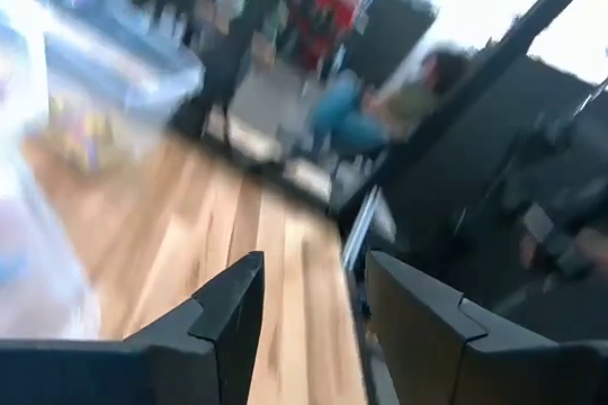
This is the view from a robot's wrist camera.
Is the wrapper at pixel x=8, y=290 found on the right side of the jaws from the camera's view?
No.
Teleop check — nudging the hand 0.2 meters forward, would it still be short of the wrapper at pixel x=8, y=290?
No.
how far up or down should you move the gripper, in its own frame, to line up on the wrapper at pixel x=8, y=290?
0.121 meters down.
